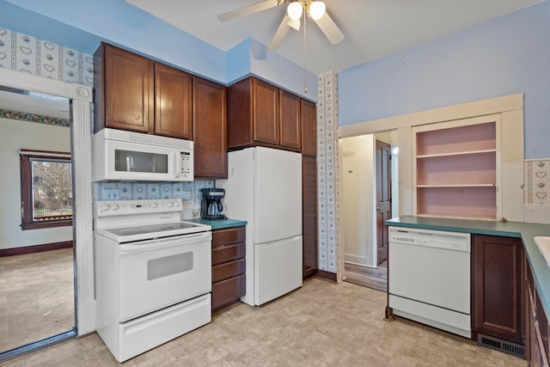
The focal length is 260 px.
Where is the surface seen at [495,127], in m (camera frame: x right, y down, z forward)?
(2.10, -0.53, 2.43)

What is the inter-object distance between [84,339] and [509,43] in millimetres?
4531

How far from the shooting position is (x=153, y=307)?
1973 millimetres

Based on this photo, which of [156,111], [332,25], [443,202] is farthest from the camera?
[443,202]

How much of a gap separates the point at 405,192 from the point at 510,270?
1.19 meters

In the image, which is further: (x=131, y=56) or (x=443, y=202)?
(x=443, y=202)

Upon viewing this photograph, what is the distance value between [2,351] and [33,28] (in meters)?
2.44

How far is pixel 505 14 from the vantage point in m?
2.32

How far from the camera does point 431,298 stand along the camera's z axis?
7.09 feet

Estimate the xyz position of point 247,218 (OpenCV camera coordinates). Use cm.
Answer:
(-29, 38, 273)

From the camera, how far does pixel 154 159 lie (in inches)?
89.7

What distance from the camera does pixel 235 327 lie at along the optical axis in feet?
7.52

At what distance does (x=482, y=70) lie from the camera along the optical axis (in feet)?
8.05

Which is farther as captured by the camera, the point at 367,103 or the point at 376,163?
the point at 376,163

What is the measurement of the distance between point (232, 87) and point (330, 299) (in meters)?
2.63

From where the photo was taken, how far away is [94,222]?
2236mm

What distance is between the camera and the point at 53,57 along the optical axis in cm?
209

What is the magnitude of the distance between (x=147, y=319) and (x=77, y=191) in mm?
1209

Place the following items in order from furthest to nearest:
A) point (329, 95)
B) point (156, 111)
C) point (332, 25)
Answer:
point (329, 95), point (156, 111), point (332, 25)

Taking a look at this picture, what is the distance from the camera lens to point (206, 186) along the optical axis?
9.98 ft

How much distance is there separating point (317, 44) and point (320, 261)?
8.88 ft

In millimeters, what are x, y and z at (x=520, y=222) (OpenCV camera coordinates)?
(2175, 343, 2264)

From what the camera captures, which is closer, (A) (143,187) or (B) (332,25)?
(B) (332,25)
